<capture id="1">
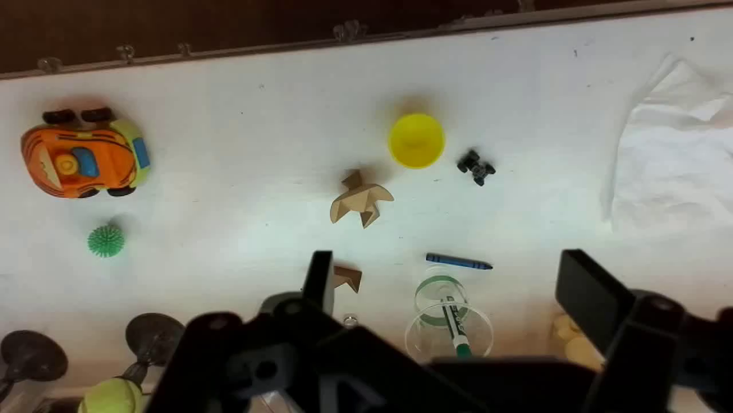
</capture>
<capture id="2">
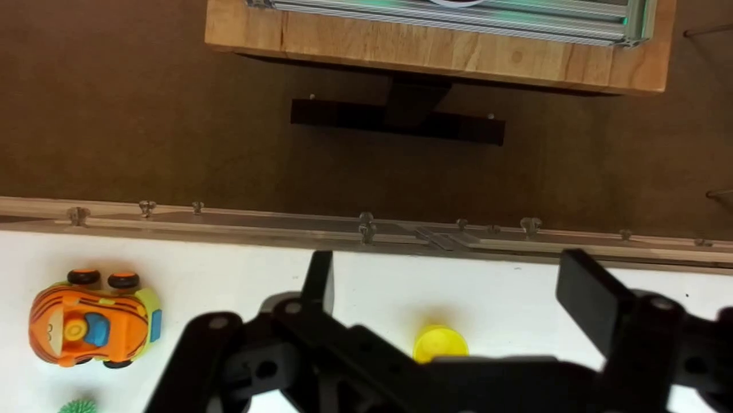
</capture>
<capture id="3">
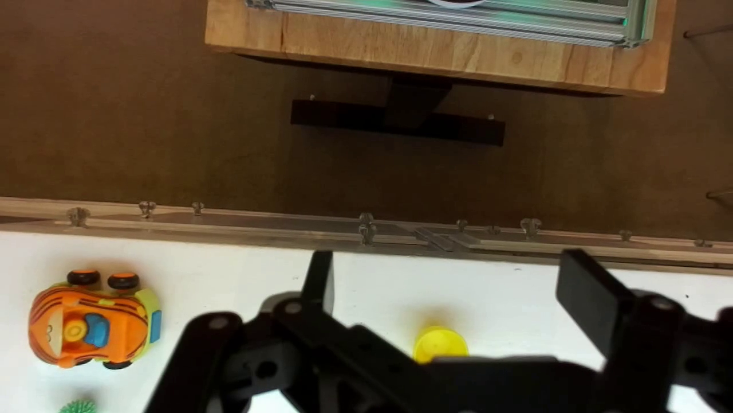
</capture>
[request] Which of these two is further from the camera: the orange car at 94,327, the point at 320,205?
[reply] point at 320,205
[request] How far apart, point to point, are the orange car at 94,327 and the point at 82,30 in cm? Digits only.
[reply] 130.1
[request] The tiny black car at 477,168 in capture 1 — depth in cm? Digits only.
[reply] 47.3
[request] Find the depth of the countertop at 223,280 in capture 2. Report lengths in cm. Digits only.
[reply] 47.0
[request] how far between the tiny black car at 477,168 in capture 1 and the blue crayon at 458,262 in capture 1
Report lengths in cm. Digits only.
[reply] 12.8
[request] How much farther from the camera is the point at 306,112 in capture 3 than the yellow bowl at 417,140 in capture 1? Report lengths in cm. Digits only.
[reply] 83.9
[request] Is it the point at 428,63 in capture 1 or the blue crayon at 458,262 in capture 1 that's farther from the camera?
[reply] blue crayon at 458,262 in capture 1
